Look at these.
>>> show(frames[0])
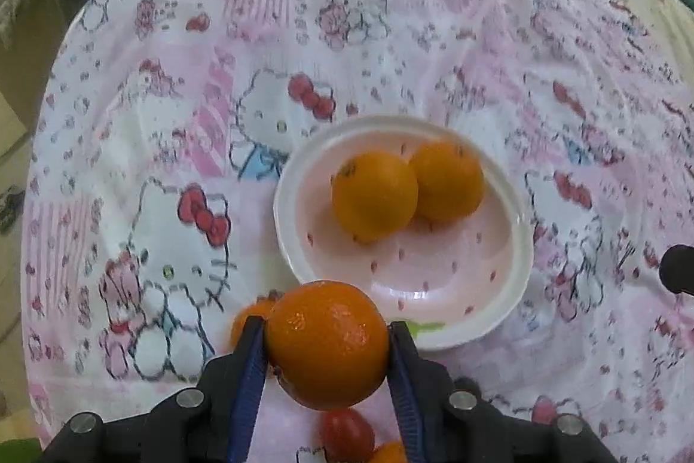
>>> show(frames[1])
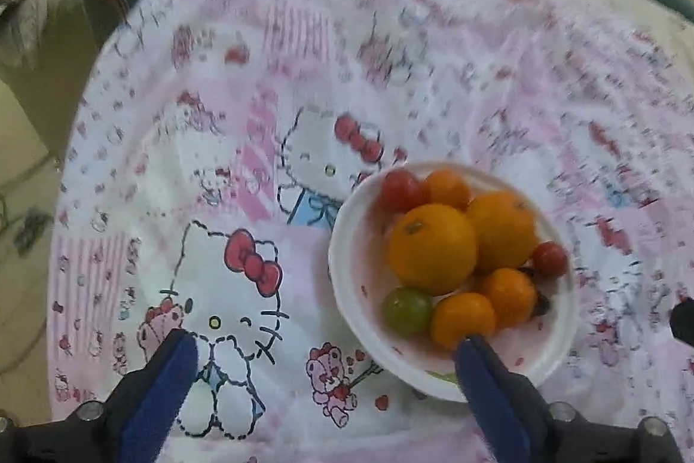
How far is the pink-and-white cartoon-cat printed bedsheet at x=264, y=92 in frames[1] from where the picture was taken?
33.7 centimetres

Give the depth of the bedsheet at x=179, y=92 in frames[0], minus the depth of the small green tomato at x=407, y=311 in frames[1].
6.5 centimetres

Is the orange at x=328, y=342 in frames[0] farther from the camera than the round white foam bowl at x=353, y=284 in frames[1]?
no

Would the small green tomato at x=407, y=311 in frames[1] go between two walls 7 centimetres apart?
yes

